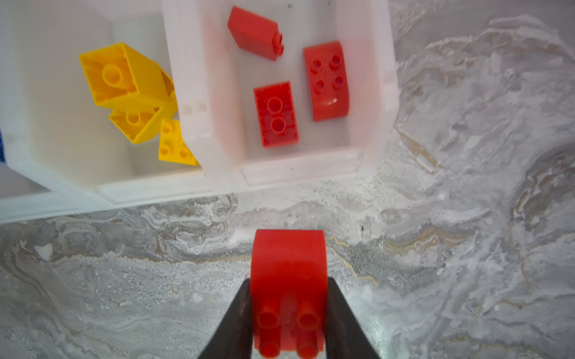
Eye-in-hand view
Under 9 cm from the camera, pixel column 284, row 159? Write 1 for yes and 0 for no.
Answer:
0
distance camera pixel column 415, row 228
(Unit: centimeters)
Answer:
around 19.7 cm
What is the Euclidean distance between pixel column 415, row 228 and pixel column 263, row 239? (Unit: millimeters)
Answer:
around 173 mm
